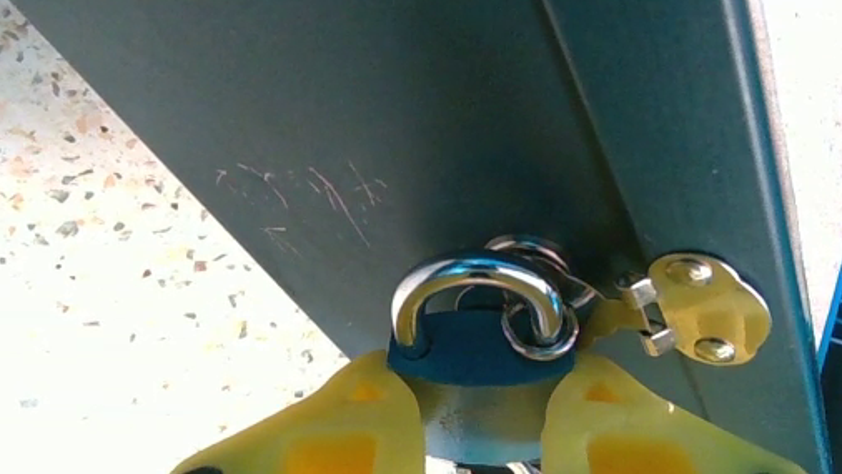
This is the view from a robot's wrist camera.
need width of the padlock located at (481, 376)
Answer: Close to 0.9 in.
